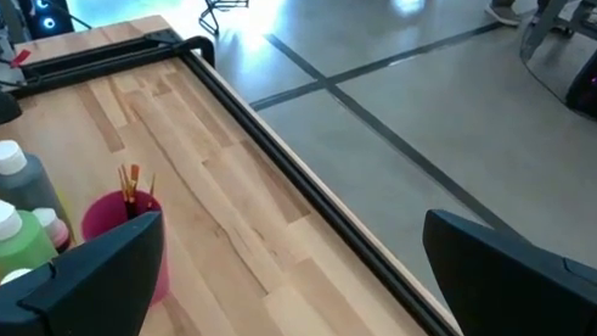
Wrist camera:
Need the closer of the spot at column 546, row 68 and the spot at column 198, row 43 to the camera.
the spot at column 198, row 43
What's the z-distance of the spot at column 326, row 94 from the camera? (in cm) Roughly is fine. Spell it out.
two hundred twenty centimetres
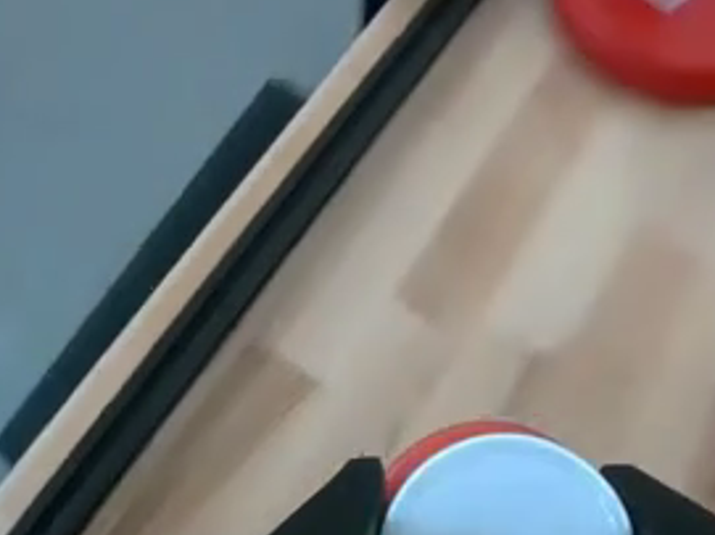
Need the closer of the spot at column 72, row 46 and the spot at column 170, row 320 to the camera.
the spot at column 170, row 320
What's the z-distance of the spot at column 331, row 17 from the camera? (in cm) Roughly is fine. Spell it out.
one hundred fifty-eight centimetres
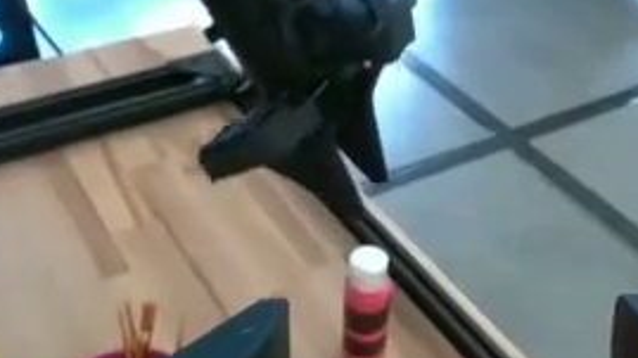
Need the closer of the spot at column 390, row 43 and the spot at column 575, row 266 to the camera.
the spot at column 390, row 43
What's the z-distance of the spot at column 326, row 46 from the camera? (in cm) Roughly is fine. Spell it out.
forty-five centimetres
